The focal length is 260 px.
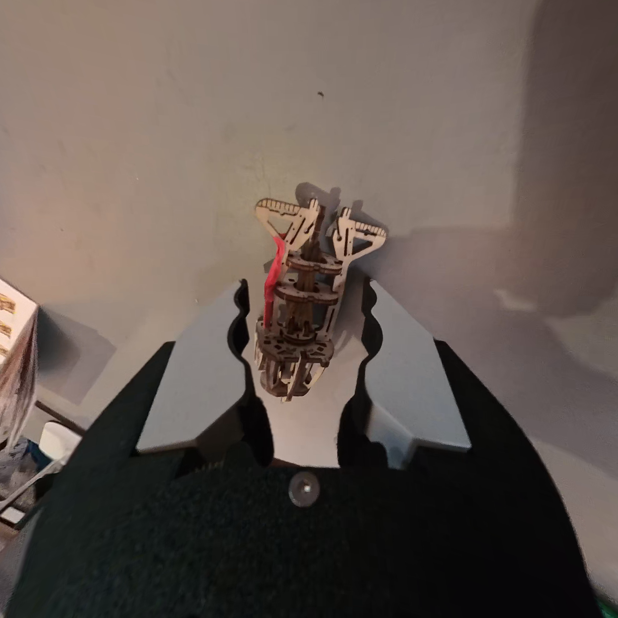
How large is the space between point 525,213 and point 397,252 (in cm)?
5.6

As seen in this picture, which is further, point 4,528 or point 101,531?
point 4,528

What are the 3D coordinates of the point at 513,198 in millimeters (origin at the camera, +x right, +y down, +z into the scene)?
(90, -49, 115)

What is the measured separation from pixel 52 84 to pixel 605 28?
0.24 m

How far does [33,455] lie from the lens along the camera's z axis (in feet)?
5.54

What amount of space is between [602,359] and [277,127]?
21.1 cm

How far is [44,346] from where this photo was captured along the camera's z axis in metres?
0.27

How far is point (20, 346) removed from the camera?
0.22 meters

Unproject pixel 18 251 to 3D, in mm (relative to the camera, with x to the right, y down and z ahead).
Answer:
(-231, -46, 206)

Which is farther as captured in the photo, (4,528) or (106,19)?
(4,528)

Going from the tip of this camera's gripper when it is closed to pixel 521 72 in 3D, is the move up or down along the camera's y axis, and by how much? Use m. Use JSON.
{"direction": "up", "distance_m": 0.072}

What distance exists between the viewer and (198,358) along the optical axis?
0.277 feet

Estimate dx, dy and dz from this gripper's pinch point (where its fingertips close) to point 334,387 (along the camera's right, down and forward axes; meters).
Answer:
(0.021, 0.077, 0.053)

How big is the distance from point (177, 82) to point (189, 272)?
10.2cm

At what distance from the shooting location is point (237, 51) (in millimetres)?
110

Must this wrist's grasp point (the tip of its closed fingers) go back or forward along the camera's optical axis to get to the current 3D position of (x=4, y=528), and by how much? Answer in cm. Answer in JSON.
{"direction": "forward", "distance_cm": 13.8}

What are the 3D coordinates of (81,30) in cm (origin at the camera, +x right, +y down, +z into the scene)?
(-10.5, -12.8, 11.9)

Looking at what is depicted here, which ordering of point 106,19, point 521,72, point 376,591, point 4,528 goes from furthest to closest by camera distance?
point 4,528 → point 106,19 → point 521,72 → point 376,591

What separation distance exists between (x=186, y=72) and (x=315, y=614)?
0.18 meters

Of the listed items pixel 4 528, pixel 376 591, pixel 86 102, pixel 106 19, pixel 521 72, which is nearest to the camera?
pixel 376 591

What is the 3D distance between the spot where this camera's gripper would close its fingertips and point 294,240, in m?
0.04

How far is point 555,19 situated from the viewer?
86mm

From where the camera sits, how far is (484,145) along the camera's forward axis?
4.24 inches

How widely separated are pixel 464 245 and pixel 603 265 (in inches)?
2.37

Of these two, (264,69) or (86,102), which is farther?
(86,102)

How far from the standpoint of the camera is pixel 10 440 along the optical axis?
0.27 meters

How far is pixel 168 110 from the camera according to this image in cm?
12.8
